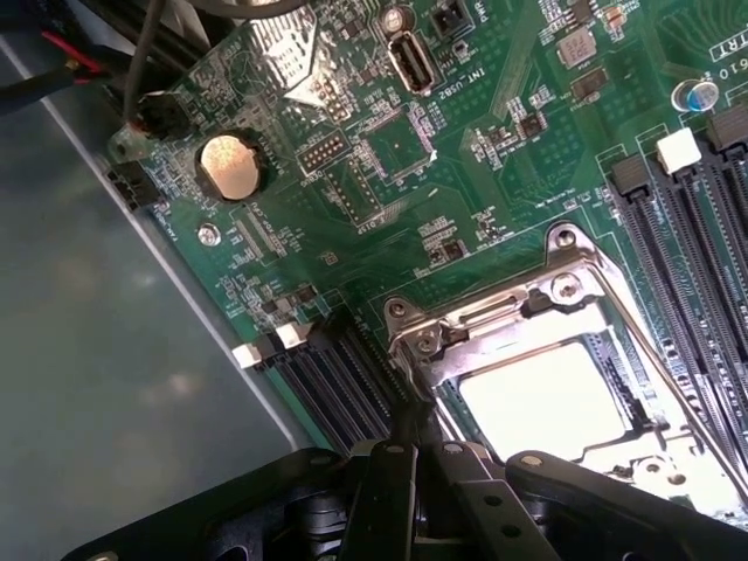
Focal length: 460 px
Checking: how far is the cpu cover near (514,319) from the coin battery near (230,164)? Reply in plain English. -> That's roughly 9.8 centimeters.
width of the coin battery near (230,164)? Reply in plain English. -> 2.0 centimeters
